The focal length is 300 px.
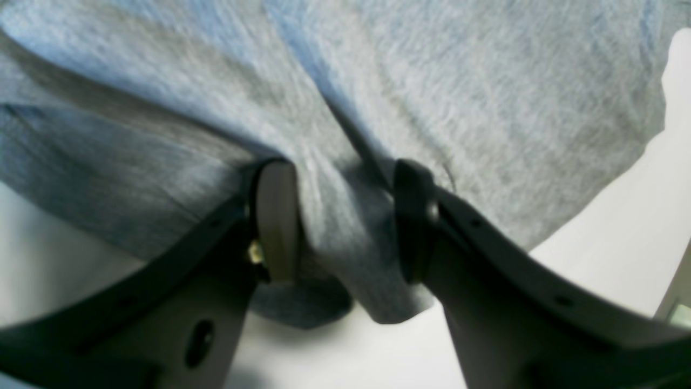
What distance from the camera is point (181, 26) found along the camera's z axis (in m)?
0.078

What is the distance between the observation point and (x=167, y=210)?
0.093 metres

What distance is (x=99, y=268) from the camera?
0.114m

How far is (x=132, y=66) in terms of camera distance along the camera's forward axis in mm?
76

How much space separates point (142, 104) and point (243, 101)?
27 millimetres

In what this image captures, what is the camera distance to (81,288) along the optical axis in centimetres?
11.4

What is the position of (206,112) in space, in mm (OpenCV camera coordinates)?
(-39, -23, 83)

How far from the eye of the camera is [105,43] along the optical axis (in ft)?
0.242

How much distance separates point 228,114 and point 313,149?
27mm

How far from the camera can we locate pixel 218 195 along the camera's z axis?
9.3 cm

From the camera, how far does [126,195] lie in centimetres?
9.1

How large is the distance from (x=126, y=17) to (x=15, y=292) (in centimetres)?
11.2

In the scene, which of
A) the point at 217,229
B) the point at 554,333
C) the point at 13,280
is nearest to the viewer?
the point at 554,333

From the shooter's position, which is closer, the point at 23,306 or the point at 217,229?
the point at 217,229

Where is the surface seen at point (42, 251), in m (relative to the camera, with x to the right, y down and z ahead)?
(-0.113, 0.021, 0.109)

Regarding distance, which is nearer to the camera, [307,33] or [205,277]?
[205,277]

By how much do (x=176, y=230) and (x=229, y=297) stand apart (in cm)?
3.5

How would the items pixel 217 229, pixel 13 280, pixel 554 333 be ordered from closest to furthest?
pixel 554 333 < pixel 217 229 < pixel 13 280

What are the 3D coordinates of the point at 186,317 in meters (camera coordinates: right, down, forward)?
(-0.034, 0.026, 0.063)

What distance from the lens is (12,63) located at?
0.075m

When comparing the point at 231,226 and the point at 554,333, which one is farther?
the point at 231,226

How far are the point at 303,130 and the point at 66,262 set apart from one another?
0.346 feet
